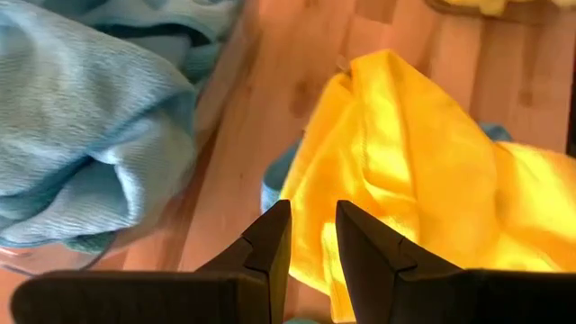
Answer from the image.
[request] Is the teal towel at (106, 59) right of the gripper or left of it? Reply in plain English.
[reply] Left, I think.
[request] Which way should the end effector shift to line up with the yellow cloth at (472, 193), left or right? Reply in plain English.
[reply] For the yellow cloth at (472, 193), it's right.
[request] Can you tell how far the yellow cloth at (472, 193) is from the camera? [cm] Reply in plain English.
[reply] I'd say 22.4 cm.
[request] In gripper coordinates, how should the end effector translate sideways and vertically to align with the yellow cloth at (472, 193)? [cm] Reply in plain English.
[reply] Go 13.1 cm right and 4.2 cm down.
